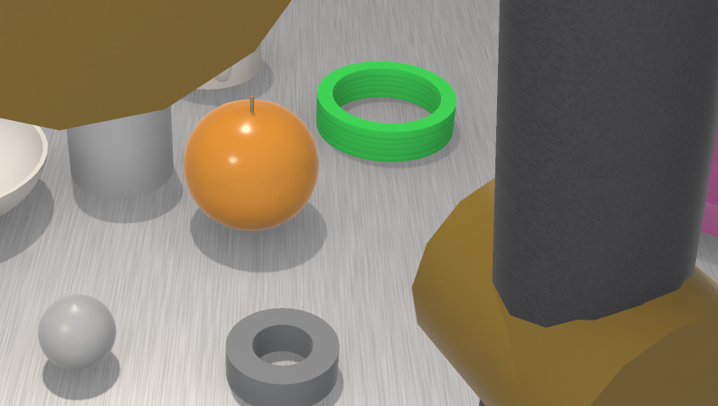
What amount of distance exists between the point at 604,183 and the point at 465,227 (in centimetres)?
9.6

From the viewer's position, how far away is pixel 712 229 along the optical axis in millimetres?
746

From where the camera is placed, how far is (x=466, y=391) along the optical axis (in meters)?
0.642

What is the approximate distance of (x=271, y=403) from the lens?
620mm

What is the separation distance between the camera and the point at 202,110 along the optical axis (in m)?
0.862

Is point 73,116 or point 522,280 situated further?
point 522,280

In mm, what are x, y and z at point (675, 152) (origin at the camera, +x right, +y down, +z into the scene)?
(99, -16, 381)

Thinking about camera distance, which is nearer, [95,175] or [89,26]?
[89,26]

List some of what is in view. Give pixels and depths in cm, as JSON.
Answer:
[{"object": "ball", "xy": [77, 331], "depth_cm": 61.5}]

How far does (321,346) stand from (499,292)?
0.680ft

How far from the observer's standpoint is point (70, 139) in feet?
2.499

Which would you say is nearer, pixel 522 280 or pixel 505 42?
pixel 505 42

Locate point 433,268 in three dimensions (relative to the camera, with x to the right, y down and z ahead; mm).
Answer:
(29, 26, 478)

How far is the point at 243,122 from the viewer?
710 millimetres

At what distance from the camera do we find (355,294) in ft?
2.306

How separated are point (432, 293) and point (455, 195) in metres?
0.316

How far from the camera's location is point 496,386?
0.447 metres

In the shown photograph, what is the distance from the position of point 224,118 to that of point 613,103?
0.383m
